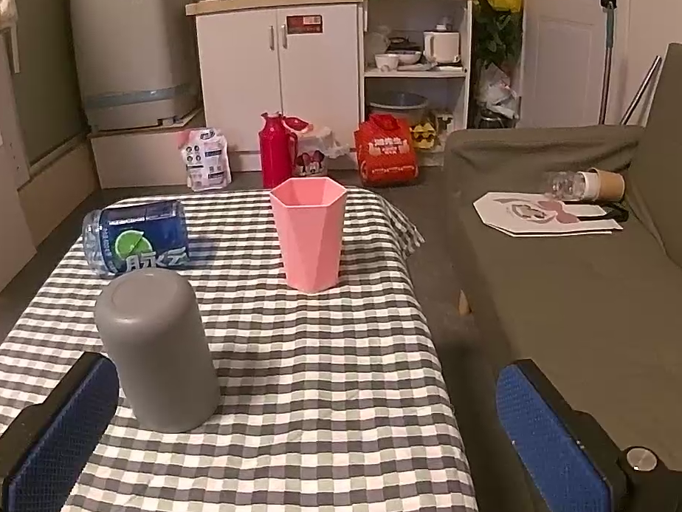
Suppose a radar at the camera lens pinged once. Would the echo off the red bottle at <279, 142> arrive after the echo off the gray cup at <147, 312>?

yes

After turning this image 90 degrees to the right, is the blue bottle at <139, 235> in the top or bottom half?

top

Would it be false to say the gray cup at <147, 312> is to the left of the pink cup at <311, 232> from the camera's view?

no

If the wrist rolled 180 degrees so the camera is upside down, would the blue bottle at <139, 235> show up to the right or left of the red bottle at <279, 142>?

right

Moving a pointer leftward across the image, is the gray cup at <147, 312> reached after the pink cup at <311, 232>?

yes

